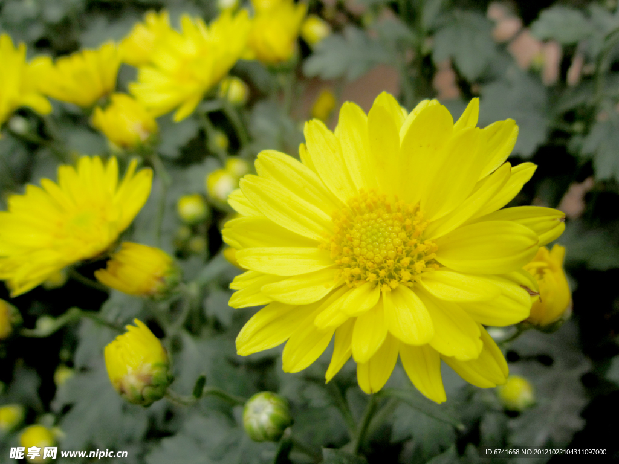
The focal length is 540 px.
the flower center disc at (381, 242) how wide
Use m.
0.017
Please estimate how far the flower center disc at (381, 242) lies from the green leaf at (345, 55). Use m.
0.076
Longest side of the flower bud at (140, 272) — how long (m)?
0.014
